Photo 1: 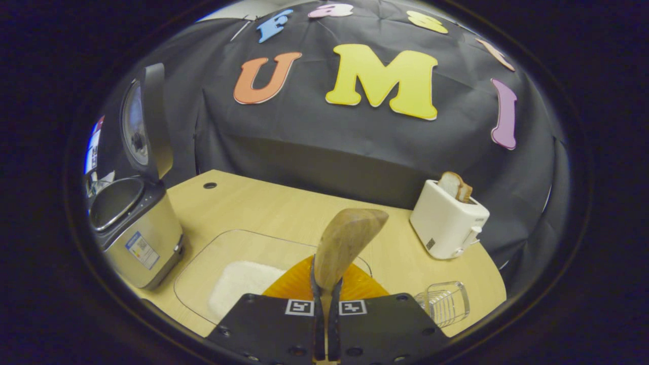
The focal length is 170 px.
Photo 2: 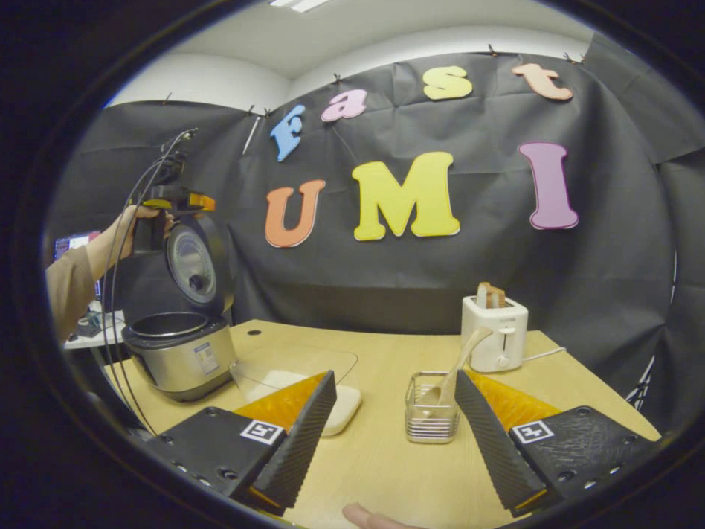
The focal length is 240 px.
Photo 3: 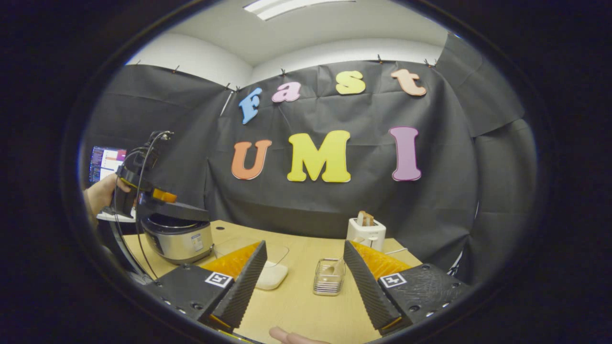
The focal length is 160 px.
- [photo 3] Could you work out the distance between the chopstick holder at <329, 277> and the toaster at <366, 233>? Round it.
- The distance is about 10 inches.
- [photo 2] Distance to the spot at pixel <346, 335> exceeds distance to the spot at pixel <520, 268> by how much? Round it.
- 8 inches, approximately.
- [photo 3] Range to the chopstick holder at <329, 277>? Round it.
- It's 12 inches away.
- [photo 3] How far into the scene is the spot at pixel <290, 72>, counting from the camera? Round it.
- That's 39 inches.
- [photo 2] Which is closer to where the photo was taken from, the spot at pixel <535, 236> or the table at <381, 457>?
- The table at <381, 457> is nearer the lens.
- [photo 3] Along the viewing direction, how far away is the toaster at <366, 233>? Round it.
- Roughly 20 inches.
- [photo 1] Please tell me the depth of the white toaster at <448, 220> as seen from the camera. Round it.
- Roughly 11 inches from the viewpoint.
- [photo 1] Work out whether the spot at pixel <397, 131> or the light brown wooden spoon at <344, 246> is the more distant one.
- The spot at pixel <397, 131> is deeper.
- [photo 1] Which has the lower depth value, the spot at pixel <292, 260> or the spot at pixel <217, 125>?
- Looks like the spot at pixel <292, 260>.
